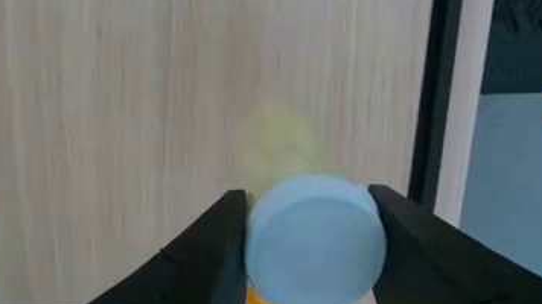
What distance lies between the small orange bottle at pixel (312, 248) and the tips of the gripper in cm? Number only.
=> 2.5
